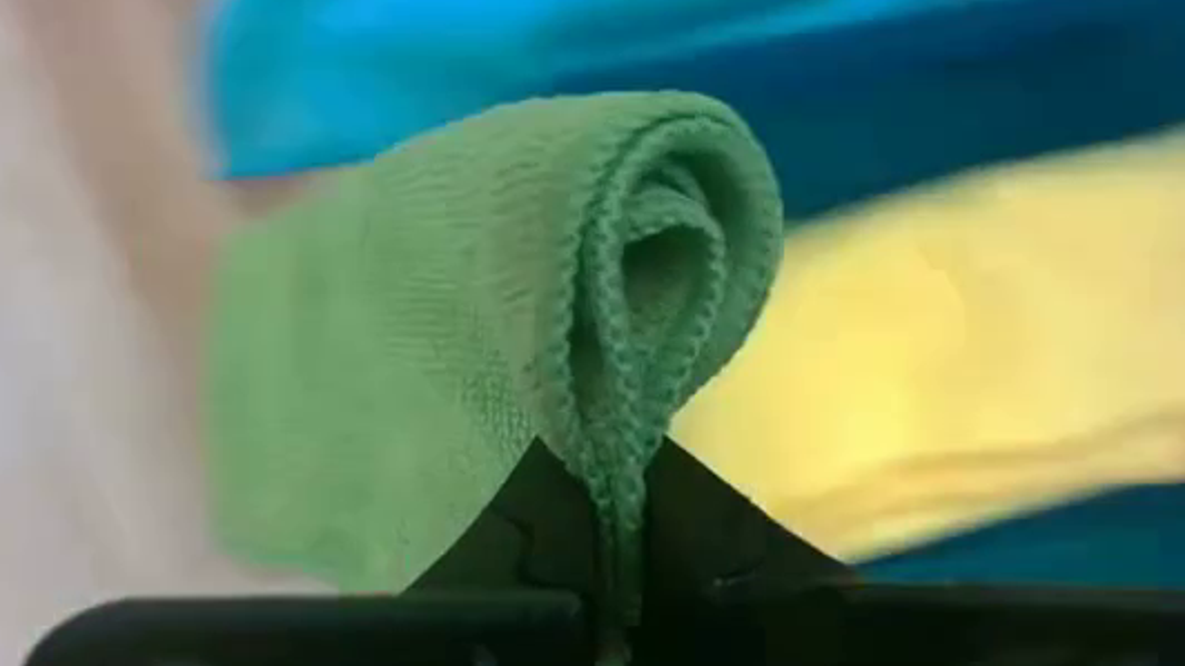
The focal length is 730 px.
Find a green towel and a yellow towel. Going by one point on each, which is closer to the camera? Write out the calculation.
Green towel: pixel (569, 328), depth ≈ 8.3 cm
Yellow towel: pixel (974, 377), depth ≈ 21.6 cm
Compare the depths: 8.3 < 21.6
Closer to the camera: green towel
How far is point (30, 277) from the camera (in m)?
0.25
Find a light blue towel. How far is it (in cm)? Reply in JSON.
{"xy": [406, 21], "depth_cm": 22.2}
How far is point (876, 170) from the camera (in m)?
0.23
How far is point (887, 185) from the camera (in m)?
0.23
